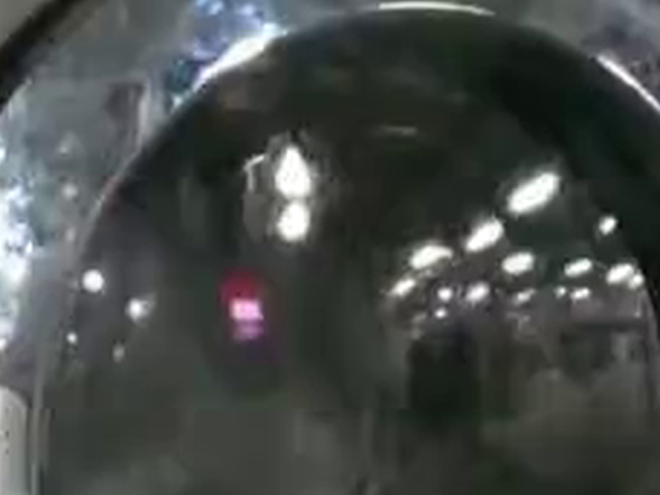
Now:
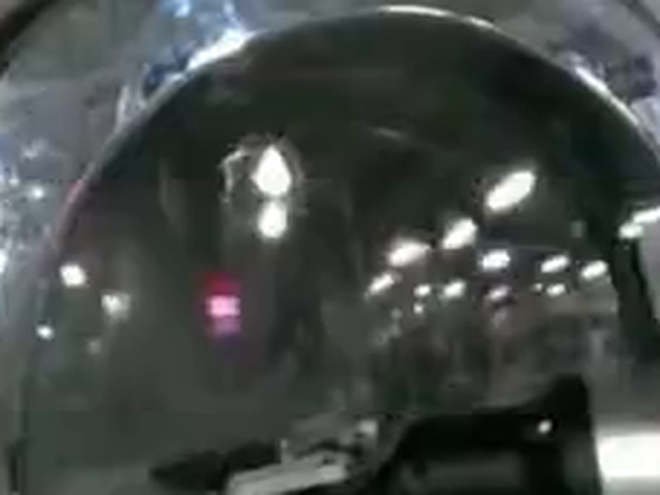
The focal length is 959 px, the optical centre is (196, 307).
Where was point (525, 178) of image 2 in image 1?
[550, 179]
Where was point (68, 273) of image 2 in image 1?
[93, 275]
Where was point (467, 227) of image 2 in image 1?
[492, 229]
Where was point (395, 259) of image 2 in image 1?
[417, 262]
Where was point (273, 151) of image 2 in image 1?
[297, 151]
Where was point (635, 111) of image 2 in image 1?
out of view
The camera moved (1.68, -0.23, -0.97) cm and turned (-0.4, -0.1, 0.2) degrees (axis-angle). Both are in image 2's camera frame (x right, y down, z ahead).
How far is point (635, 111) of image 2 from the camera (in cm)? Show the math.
Match in image 1: out of view, so can't triangulate
Depth ≈ 57.6 cm
